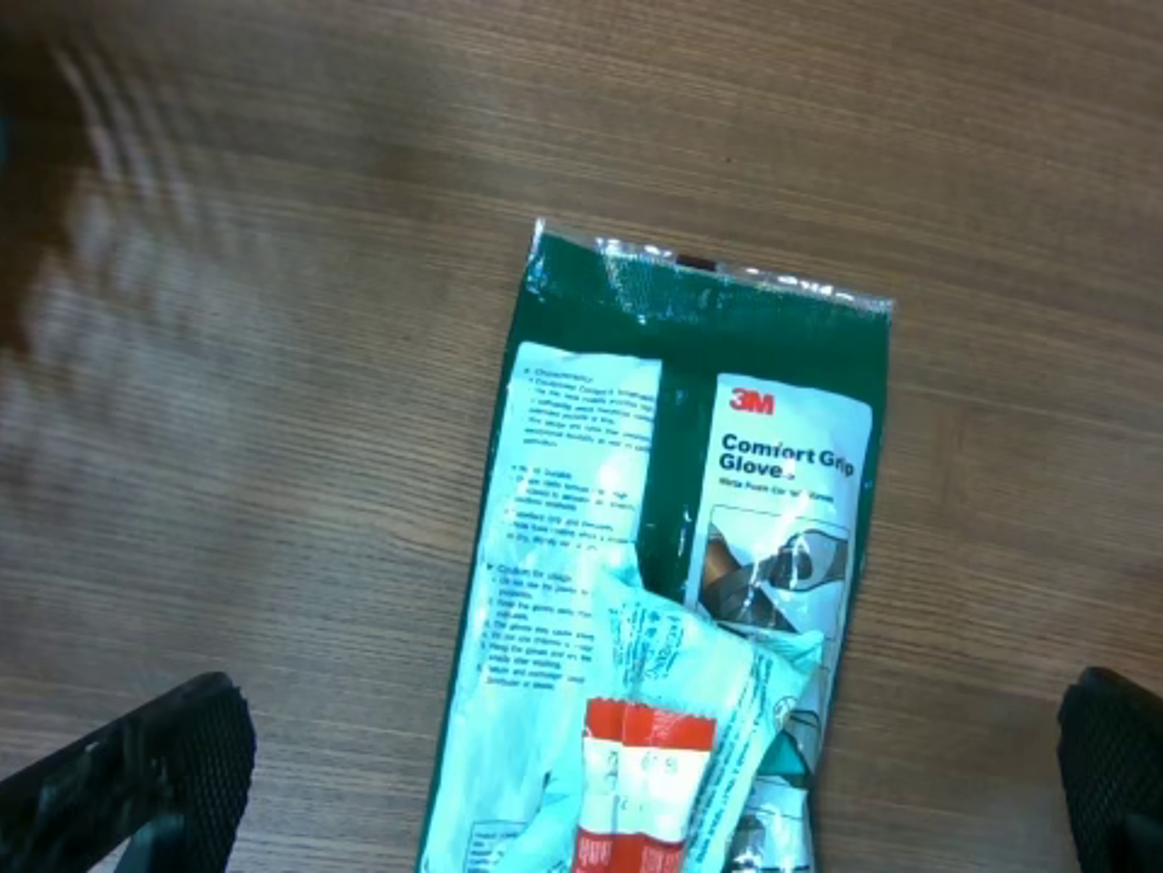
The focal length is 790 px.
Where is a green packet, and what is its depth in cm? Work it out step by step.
Position in the image: (684, 452)
Edge pixels: (479, 545), (847, 607)
Size in the image = √((847 - 479)² + (607 - 545)²) = 373 px
Real size ≈ 12.6 cm
Depth = focal length × real size / size in the image = 790 × 12.6 / 373 = 26.7 cm
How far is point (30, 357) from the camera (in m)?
0.262
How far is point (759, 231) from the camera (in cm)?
30.4
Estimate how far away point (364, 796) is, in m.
0.252
